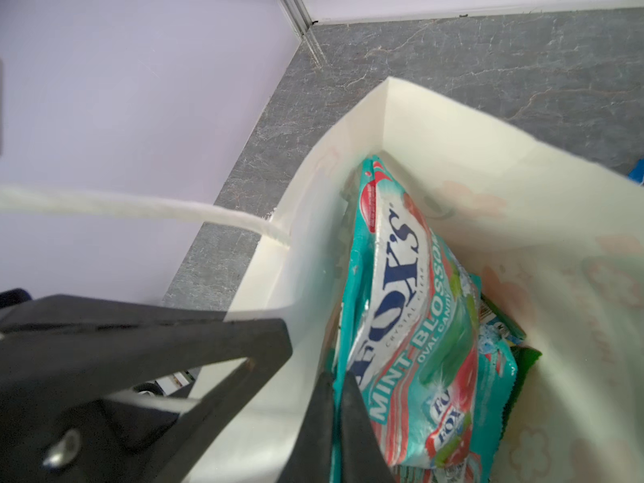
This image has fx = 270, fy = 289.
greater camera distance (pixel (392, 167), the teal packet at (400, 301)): Pixel (392, 167).
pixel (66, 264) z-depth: 47 cm.
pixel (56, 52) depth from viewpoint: 38 cm.
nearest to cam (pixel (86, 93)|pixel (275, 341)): Pixel (275, 341).
